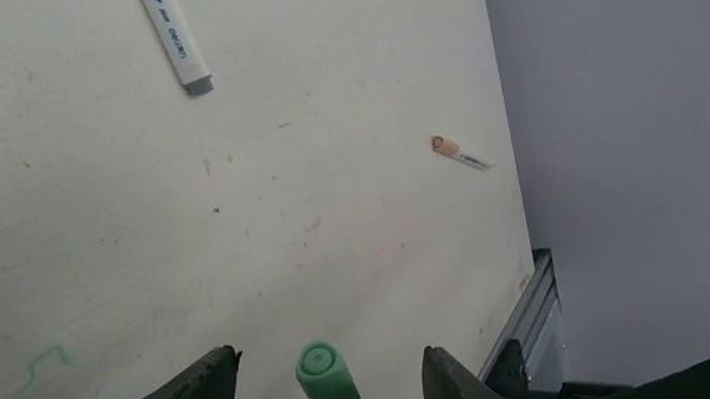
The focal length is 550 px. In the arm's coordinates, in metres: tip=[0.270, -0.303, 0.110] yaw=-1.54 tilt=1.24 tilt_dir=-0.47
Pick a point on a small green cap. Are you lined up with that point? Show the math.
Small green cap: pixel (322, 374)
Where the gripper would land if it went straight down: (114, 347)
Error right in the picture: about -0.010 m (measured parallel to the ground, though from here the point appears right of the landing spot)
Error up in the picture: about -0.005 m
Picture right, in the arm's axes = (cos(yaw), sin(yaw)) = (cos(-1.54), sin(-1.54)) = (0.031, -1.000)
Picture up, in the arm's axes = (-sin(yaw), cos(yaw)) = (1.000, 0.031)
Move = error right * picture right + error up * picture up = -0.010 * (0.031, -1.000) + (-0.005) * (1.000, 0.031) = (-0.005, 0.010) m
Goal = tip + move = (0.270, -0.303) + (-0.005, 0.010) = (0.265, -0.293) m
Length of the move = sqrt((-0.005)^2 + 0.010^2) = 0.011 m
Lined up (within 0.02 m)? 0.011 < 0.02, so yes
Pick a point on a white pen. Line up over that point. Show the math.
White pen: pixel (183, 56)
Where the gripper would land if it went straight down: (114, 347)
Error right in the picture: about 0.019 m
Error up in the picture: about 0.124 m
Picture right, in the arm's axes = (cos(yaw), sin(yaw)) = (cos(-1.54), sin(-1.54)) = (0.031, -1.000)
Picture up, in the arm's axes = (-sin(yaw), cos(yaw)) = (1.000, 0.031)
Move = error right * picture right + error up * picture up = 0.019 * (0.031, -1.000) + 0.124 * (1.000, 0.031) = (0.125, -0.015) m
Goal = tip + move = (0.270, -0.303) + (0.125, -0.015) = (0.395, -0.318) m
Length of the move = sqrt(0.125^2 + (-0.015)^2) = 0.126 m
Already lined up (within 0.02 m)? 0.126 >= 0.02, so no
